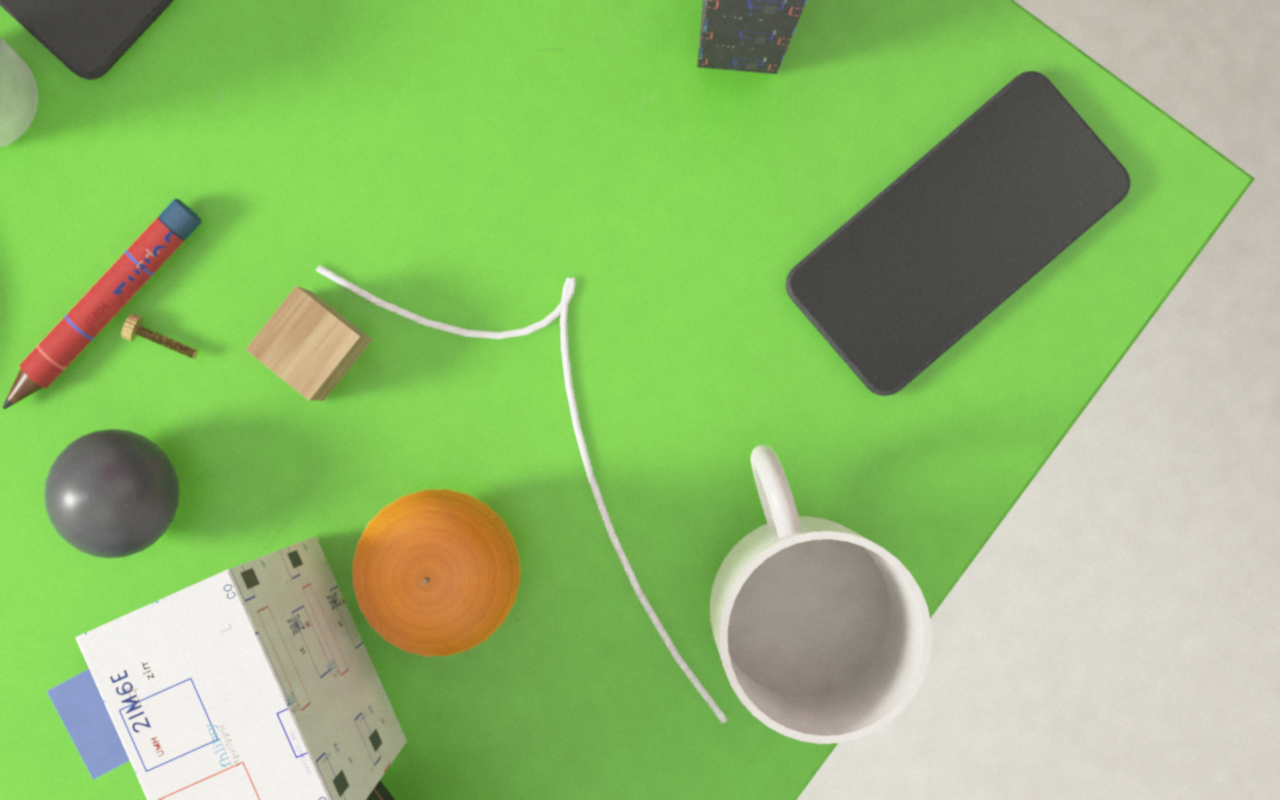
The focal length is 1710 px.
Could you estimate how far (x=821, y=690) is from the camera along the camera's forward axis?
774 millimetres

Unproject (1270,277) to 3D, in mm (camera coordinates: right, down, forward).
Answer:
(568, -110, 1541)

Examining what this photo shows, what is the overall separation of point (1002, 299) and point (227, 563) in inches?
14.60

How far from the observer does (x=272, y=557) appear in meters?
0.683

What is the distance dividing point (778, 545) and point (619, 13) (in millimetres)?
262

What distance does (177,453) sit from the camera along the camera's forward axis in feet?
2.556

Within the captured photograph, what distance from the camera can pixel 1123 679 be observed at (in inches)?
60.57

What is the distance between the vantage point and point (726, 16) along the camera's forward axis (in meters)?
0.675

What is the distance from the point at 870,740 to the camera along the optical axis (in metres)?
1.538

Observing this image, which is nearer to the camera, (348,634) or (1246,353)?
(348,634)

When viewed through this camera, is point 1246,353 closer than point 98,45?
No

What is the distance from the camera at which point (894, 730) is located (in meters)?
1.538

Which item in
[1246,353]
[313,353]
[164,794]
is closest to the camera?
[164,794]

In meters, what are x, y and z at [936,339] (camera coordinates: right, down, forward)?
(0.134, -0.027, 0.771)

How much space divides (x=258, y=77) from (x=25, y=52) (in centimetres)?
10.7

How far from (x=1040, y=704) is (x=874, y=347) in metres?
0.861

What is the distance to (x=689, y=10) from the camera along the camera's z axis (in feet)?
2.560

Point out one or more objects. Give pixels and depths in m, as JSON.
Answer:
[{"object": "phone", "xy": [957, 233], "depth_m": 0.771}, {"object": "ball", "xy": [111, 493], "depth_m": 0.723}]
